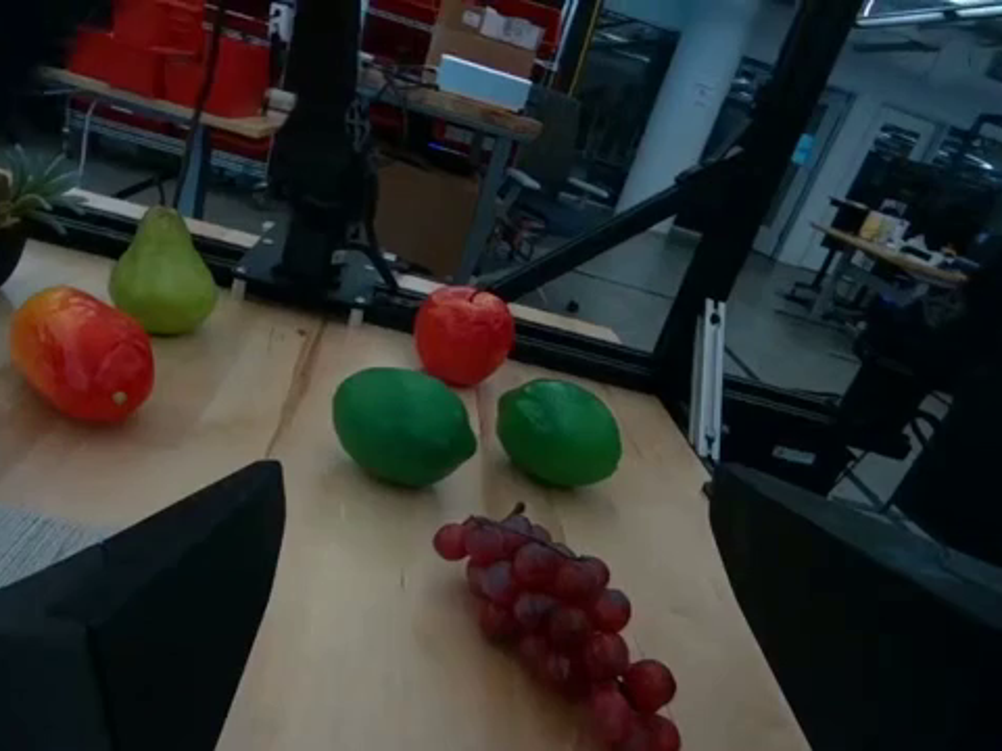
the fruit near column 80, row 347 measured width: 61 millimeters.
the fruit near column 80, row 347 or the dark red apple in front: The fruit.
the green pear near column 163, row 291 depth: 479 millimeters.
